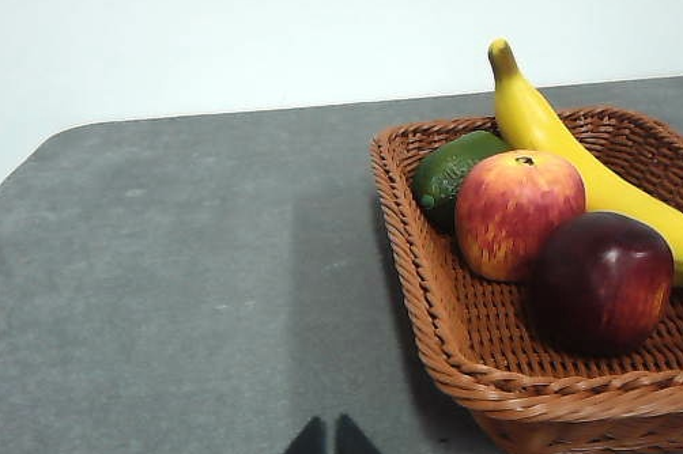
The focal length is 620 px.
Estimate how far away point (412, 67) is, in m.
0.695
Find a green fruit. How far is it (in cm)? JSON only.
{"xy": [451, 176], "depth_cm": 38.3}
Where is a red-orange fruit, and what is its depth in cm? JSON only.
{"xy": [519, 210], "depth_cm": 31.8}
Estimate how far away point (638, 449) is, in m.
0.249
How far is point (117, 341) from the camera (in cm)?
34.7
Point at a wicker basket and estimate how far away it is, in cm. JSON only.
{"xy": [525, 388], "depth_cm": 21.4}
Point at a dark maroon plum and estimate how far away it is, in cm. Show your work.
Pixel: (603, 282)
Endpoints: (566, 350), (632, 219)
Apparent size = √((632 - 566)² + (350 - 219)²) = 147 px
True size ≈ 6.7 cm
Depth = focal length × true size / apparent size = 620 × 6.7 / 147 = 28.3 cm
